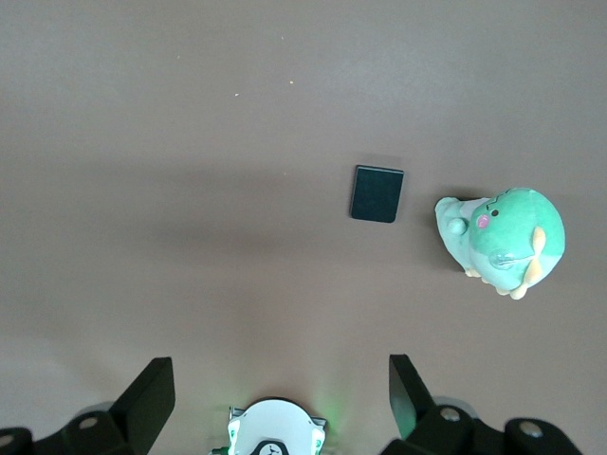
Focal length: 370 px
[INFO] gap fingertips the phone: 44 cm.
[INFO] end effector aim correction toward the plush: Right 24 cm / up 2 cm.
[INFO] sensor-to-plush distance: 42 cm.
